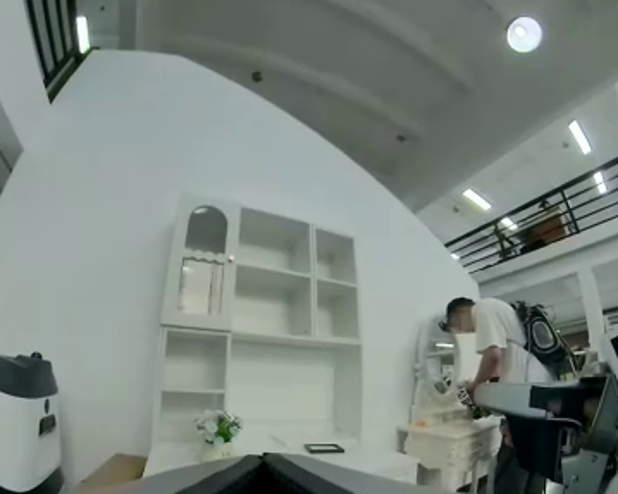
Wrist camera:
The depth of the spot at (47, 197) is 109.1 cm.
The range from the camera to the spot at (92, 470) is 61.1 cm.
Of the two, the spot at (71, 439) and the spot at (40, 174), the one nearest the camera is the spot at (71, 439).
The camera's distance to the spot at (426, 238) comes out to 249.9 cm.
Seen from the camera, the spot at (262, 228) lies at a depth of 148.3 cm.
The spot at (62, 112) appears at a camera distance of 137.6 cm.
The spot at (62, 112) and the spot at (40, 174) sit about 60.9 cm from each other.
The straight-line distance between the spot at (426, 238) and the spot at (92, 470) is 299.4 cm.
